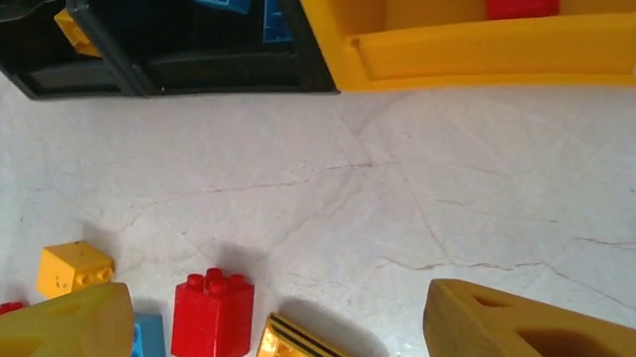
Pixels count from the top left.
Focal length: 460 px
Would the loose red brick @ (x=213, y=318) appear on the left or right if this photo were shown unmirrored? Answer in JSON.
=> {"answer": "left"}
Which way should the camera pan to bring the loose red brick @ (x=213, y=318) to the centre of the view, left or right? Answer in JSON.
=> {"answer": "left"}
